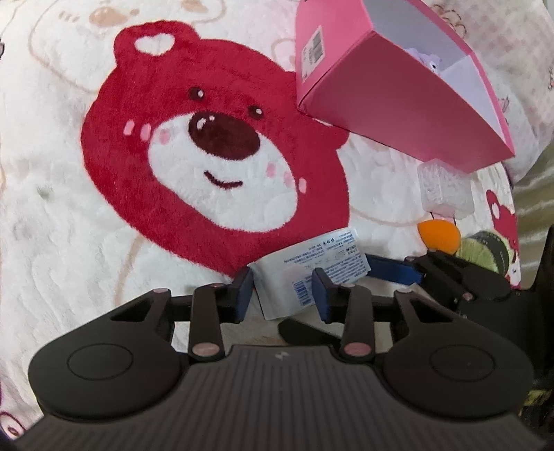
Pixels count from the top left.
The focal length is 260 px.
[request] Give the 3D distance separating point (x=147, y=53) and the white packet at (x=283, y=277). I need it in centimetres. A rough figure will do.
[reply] 21
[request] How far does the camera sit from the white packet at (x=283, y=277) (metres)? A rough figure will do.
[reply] 0.15
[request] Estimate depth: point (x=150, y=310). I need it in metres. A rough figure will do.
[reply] 0.08
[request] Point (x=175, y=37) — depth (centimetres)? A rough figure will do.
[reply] 19
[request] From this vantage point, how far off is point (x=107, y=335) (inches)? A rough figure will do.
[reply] 2
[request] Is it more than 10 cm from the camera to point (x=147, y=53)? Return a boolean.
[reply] true
